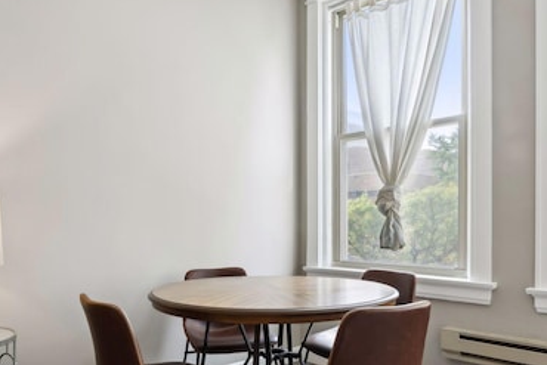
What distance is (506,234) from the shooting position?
2.74m

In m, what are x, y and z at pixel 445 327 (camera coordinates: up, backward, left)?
(-0.92, -2.94, -1.09)

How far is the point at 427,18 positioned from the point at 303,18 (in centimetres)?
114

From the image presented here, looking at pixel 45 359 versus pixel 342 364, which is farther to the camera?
pixel 45 359

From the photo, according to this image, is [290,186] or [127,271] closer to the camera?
[127,271]

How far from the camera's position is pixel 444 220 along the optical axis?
10.4 ft

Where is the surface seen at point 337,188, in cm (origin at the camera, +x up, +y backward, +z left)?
(-6, -388, -52)

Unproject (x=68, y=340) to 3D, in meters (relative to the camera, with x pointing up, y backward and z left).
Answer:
(-0.87, -2.57, 1.12)

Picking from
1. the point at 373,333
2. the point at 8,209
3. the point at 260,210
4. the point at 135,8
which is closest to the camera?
the point at 373,333

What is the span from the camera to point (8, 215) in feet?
8.01

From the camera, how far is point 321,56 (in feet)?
12.9

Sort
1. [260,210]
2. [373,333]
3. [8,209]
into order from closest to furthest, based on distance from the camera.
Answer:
1. [373,333]
2. [8,209]
3. [260,210]

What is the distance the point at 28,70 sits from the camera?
2575 mm

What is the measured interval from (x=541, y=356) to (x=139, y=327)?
229cm

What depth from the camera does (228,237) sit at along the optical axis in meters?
3.41

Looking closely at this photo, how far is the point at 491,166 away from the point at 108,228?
7.41ft

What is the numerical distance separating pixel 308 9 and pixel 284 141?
107 cm

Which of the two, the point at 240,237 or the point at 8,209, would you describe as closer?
the point at 8,209

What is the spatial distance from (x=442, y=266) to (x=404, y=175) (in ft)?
2.21

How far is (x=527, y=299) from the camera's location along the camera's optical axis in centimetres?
263

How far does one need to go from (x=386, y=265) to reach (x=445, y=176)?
763mm

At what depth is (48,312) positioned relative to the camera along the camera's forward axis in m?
2.51

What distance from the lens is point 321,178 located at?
3.85 meters
